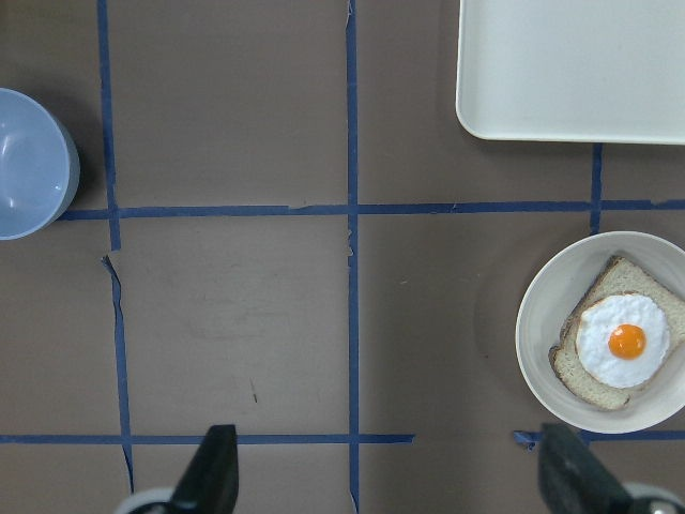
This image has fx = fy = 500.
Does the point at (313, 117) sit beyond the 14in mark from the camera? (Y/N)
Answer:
Y
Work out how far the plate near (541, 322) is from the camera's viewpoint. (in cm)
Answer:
Its depth is about 49.7cm.
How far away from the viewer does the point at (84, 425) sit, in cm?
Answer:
52.2cm from the camera.
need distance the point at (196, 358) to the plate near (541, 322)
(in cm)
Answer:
Around 35.2cm.
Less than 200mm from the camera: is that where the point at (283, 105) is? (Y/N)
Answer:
N
